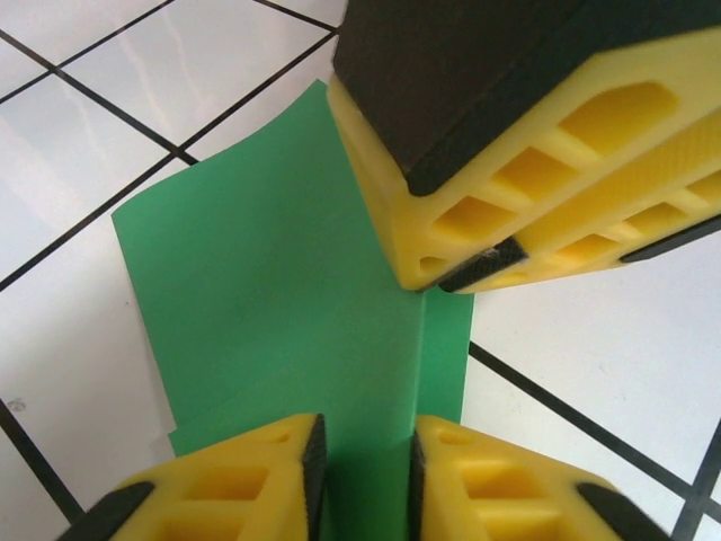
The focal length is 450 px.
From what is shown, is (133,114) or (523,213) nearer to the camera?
(523,213)

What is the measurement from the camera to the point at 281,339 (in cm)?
13.1

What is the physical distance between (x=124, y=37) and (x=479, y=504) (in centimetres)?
26.6

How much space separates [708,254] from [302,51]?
18.3 centimetres

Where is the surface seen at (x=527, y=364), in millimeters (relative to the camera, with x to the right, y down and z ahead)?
(47, 26, 124)

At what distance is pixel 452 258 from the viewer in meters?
0.077

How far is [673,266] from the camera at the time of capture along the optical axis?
13.6cm

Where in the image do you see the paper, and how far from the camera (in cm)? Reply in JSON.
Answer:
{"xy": [269, 306], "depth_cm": 13.7}

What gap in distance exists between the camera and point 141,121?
0.193 metres

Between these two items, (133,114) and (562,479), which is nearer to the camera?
(562,479)

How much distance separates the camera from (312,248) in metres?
0.145

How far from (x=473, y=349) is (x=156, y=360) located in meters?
0.094

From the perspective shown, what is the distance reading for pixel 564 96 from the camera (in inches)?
1.68

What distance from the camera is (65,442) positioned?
12.3cm

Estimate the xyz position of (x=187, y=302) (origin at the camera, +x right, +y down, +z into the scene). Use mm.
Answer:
(-54, 9, 142)

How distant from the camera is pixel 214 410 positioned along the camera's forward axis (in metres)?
0.123

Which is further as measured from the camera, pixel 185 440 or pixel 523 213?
pixel 185 440

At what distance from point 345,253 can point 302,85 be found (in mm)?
97
